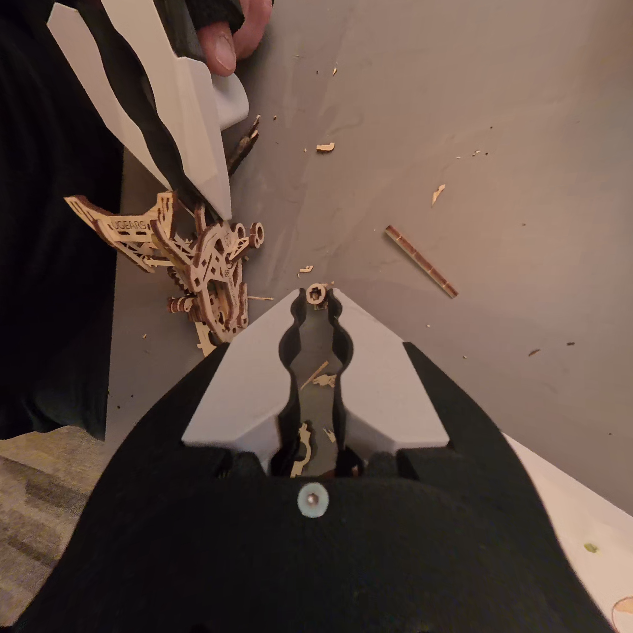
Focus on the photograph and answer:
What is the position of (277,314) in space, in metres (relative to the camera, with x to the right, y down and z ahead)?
(-0.016, -0.001, 0.109)

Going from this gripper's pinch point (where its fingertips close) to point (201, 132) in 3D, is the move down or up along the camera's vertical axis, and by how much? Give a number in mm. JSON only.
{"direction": "up", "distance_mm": 68}

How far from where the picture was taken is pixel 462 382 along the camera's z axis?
0.140 metres

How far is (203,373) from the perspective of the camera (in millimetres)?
81

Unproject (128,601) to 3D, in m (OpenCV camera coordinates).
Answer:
(-0.027, 0.041, 0.038)

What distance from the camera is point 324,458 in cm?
16.2

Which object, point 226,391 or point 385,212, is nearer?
point 226,391

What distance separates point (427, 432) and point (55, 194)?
0.879ft

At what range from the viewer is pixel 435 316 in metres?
0.145

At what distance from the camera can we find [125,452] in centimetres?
6.0

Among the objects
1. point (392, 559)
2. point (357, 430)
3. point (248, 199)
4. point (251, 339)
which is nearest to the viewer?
point (392, 559)

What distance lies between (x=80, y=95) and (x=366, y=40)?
0.529 feet

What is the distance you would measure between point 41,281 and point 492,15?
0.329m

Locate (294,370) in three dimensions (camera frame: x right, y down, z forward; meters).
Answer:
(-0.014, 0.035, 0.170)

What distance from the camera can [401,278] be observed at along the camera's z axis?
0.497ft

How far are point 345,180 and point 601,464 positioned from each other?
0.192 m

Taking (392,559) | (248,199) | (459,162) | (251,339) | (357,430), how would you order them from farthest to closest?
1. (248,199)
2. (459,162)
3. (251,339)
4. (357,430)
5. (392,559)

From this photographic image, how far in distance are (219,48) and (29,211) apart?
0.164 metres

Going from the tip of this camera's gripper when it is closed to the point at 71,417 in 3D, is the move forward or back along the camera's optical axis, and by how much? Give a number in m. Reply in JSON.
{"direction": "forward", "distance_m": 0.115}

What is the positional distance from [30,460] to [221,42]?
2.037 m

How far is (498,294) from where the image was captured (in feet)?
0.446

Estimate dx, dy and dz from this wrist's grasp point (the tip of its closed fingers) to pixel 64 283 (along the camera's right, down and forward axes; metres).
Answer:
(-0.199, -0.011, 0.057)

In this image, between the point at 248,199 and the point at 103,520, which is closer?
the point at 103,520

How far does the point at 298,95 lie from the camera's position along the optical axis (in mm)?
176

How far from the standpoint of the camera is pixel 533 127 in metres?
0.133

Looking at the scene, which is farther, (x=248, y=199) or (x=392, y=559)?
(x=248, y=199)

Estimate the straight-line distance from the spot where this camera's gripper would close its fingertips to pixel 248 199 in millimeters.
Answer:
89
